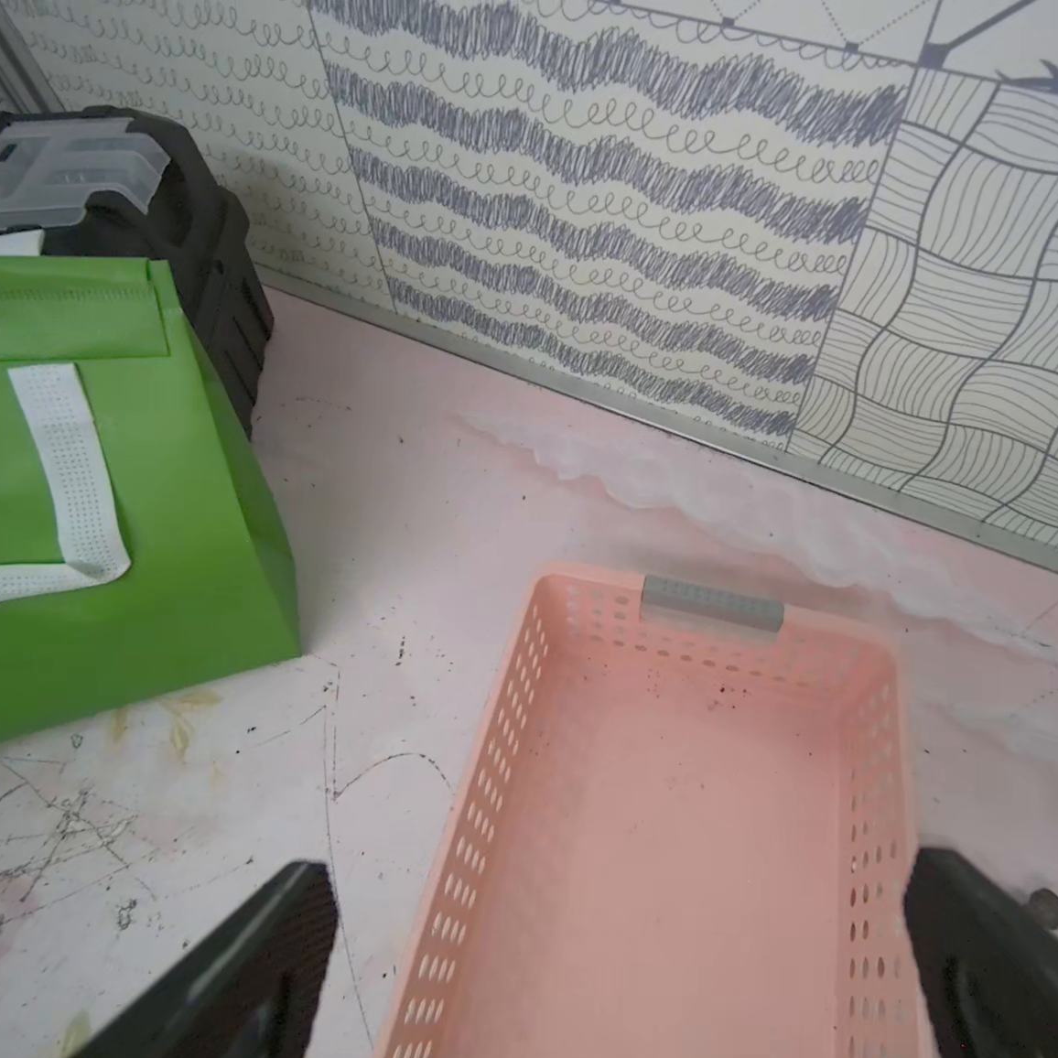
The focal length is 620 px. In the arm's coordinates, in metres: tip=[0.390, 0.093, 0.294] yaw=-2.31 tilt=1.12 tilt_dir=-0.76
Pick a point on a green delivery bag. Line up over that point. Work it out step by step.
Green delivery bag: pixel (16, 543)
Spot straight below the gripper: (589, 995)
Gap right in the picture ≈ -0.275 m
Gap up in the picture ≈ 0.150 m
Picture right, in the arm's axes = (cos(yaw), sin(yaw)) = (cos(-2.31), sin(-2.31)) = (-0.674, -0.739)
Picture up, in the arm's axes = (-sin(yaw), cos(yaw)) = (0.739, -0.674)
Move = gap right × picture right + gap up × picture up = -0.275 × (-0.674, -0.739) + 0.150 × (0.739, -0.674) = (0.296, 0.102) m
Target = tip + move = (0.390, 0.093) + (0.296, 0.102) = (0.686, 0.195) m
Distance to move = √(0.296² + 0.102²) = 0.313 m
Lined up before the move (within 0.02 m)? 0.313 ≥ 0.02, so no
